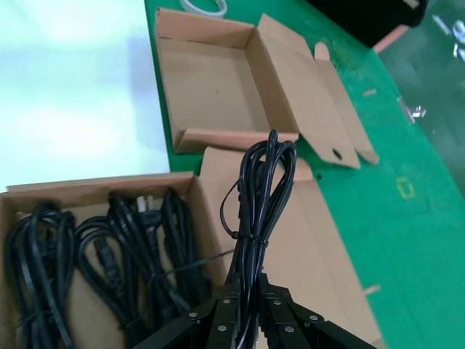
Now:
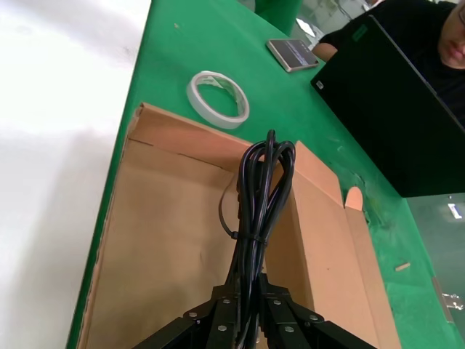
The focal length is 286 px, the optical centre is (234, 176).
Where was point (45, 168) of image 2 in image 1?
[120, 56]
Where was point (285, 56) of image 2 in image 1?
out of view
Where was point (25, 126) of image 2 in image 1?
[101, 38]
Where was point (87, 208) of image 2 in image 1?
[148, 72]
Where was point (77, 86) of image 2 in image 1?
[116, 12]
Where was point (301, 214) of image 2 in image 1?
[272, 55]
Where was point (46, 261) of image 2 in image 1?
[139, 95]
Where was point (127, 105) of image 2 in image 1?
[147, 18]
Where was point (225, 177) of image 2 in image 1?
[220, 50]
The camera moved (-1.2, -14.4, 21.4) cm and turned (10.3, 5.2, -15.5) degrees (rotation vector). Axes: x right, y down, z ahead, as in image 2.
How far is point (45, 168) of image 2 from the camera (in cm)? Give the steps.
Match in image 1: (120, 56)
Lens distortion: small
Without the rotation = (120, 56) rotated by (-10.3, -5.2, 15.5) degrees = (127, 81)
Parallax in y = 81 - 168 = -87 px
Pixels from centre = 81 - 176 = -95 px
Depth = (focal length * move down - pixels from centre * move ahead) / parallax = (286 * (-14.4) - (-95) * 21.4) / (-87) = (-4118.4 - (-2033)) / (-87) = -2085.4 / (-87) = 24.0 cm
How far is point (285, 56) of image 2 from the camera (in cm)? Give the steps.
Match in image 1: out of view, so can't triangulate
Depth ≈ 58.2 cm
